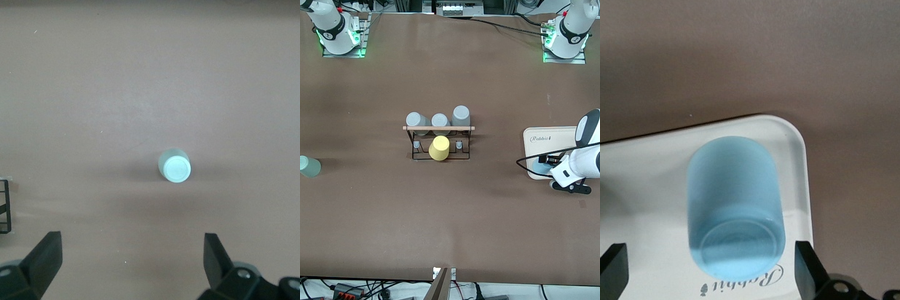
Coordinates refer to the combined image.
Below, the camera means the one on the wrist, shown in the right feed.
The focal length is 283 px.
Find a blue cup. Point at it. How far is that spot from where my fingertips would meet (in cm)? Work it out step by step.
Where the fingertips would meet: at (712, 247), depth ≈ 16.4 cm
Blue cup: at (735, 199), depth ≈ 16.1 cm
Ahead = object depth − fingertip depth = 16.1 − 16.4 = -0.3 cm
Right of the fingertips ≈ 1.3 cm
Down from the fingertips ≈ -2.9 cm
Total distance = √(ahead² + right² + down²) = √((-0.3)² + 1.3² + (-2.9)²) = 3.2 cm
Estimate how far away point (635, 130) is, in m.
0.221
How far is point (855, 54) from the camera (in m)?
0.209
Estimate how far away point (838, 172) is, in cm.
24.5
